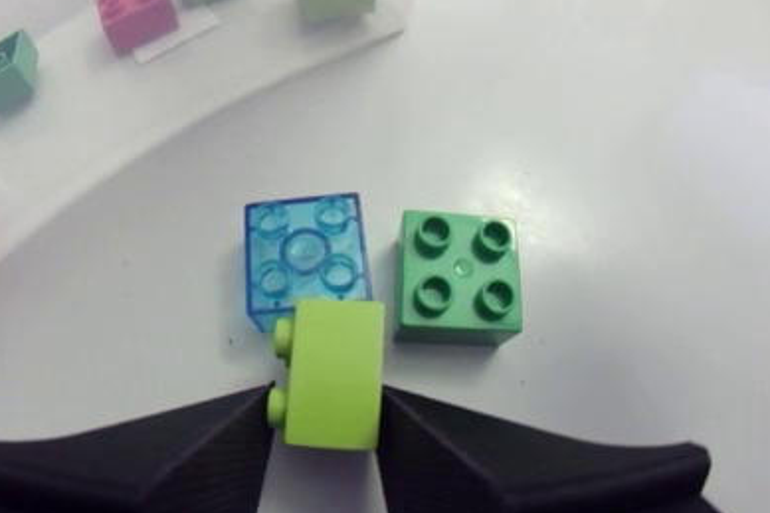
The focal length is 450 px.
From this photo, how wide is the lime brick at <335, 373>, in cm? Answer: Approximately 2.1 centimetres.
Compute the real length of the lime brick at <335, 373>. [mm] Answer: Approximately 34 millimetres.
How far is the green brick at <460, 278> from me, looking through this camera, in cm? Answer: Approximately 10.9 centimetres.
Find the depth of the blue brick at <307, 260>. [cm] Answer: Approximately 11.4 centimetres.
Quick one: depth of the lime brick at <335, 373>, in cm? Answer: Approximately 9.9 centimetres.
